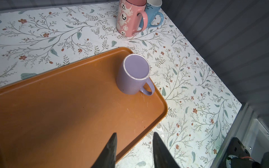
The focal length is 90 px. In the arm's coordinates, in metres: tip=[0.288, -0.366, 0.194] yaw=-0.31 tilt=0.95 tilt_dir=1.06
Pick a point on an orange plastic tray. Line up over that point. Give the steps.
Orange plastic tray: at (58, 108)
Going straight down, the gripper lands at: (115, 135)
Offset right in the picture ≈ -0.144 m
Offset up in the picture ≈ 0.055 m
Picture right, in the arm's axes = (cos(yaw), sin(yaw)) = (cos(-0.31), sin(-0.31)) = (0.952, -0.305)
Picture up, in the arm's axes = (-sin(yaw), cos(yaw)) = (0.305, 0.952)
Move = offset right × picture right + offset up × picture up = -0.144 × (0.952, -0.305) + 0.055 × (0.305, 0.952) = (-0.120, 0.096) m
Target = tip + move = (0.288, -0.366) + (-0.120, 0.096) = (0.168, -0.270) m
Distance to move = √((-0.120)² + 0.096²) = 0.154 m
Lined up to begin with (within 0.02 m)? 0.154 ≥ 0.02, so no
